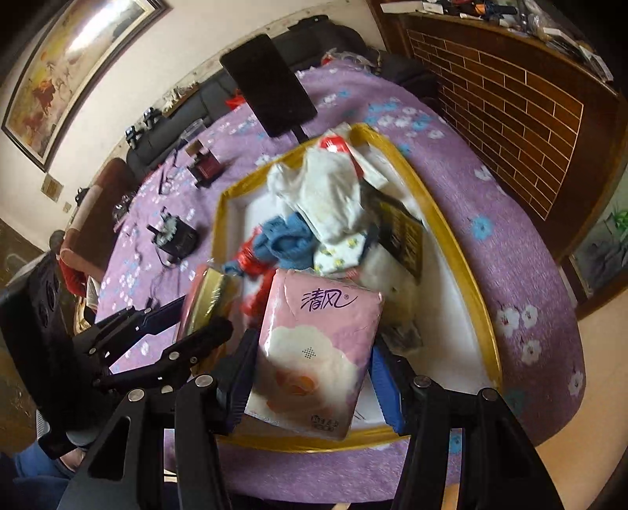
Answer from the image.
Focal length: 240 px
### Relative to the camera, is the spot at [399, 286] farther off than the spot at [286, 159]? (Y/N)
N

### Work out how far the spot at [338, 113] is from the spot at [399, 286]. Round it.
0.35 m

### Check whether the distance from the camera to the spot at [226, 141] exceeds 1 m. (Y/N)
N

